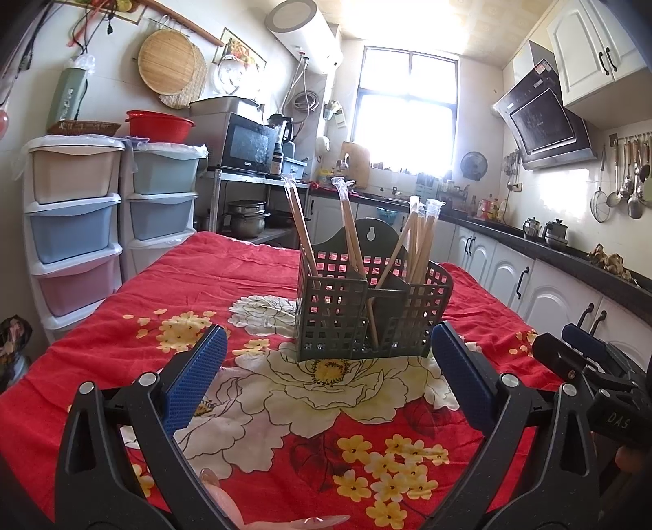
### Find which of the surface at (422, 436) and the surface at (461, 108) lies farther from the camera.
surface at (461, 108)

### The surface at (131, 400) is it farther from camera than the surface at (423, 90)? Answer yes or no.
No

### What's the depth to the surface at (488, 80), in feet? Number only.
6.0

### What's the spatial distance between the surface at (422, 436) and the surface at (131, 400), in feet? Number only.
0.7

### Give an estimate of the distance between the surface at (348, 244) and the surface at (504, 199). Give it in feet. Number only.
7.7

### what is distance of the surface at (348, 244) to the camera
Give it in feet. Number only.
1.0

